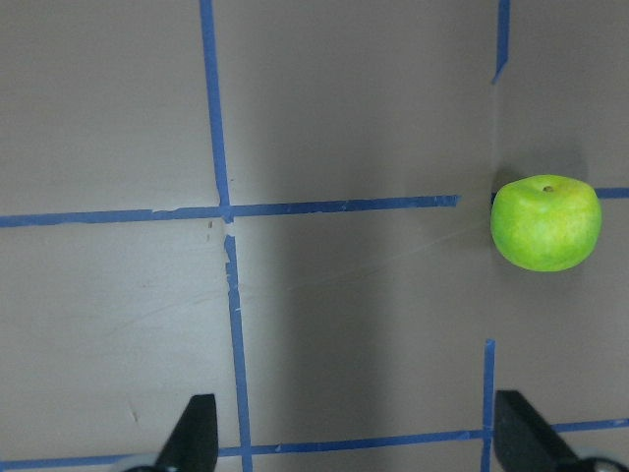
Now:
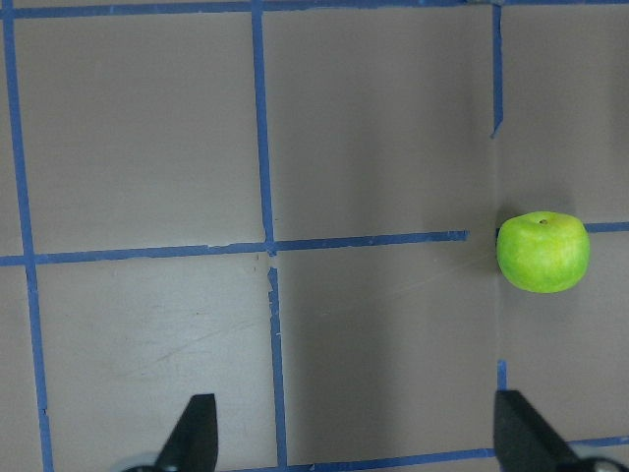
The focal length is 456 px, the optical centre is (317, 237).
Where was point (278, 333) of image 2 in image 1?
[237, 309]
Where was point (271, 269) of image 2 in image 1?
[228, 238]
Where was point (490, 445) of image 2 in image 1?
[475, 429]
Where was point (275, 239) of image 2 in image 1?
[231, 203]
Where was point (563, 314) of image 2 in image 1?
[563, 290]
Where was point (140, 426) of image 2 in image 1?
[88, 405]
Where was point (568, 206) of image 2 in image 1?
[579, 168]
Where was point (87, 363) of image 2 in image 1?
[25, 339]
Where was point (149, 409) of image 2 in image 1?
[97, 388]
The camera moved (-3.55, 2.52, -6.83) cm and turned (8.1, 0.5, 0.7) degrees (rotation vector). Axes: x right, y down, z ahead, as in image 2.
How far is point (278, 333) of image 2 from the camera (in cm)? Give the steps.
Match in image 1: (237, 309)
Lens distortion: small
With the camera's turn undone = (237, 309) rotated by (-8.1, -0.5, -0.7) degrees = (231, 378)
Disparity in x = 231 − 278 = -47 px
Pixels from centre = 231 − 317 = -86 px
Depth = (focal length × move right − pixels from centre × move ahead) / disparity = (456 × (-3.55) − (-86) × (-6.83)) / (-47) = (-1618.8 − 587.38) / (-47) = -2206.18 / (-47) = 46.9 cm
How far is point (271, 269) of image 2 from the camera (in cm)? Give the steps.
Match in image 1: (228, 238)
Lens distortion: small
With the camera's turn undone = (228, 238) rotated by (-8.1, -0.5, -0.7) degrees = (223, 304)
Disparity in x = 223 − 271 = -48 px
Pixels from centre = 223 − 317 = -94 px
Depth = (focal length × move right − pixels from centre × move ahead) / disparity = (456 × (-3.55) − (-94) × (-6.83)) / (-48) = (-1618.8 − 642.02) / (-48) = -2260.82 / (-48) = 47.1 cm
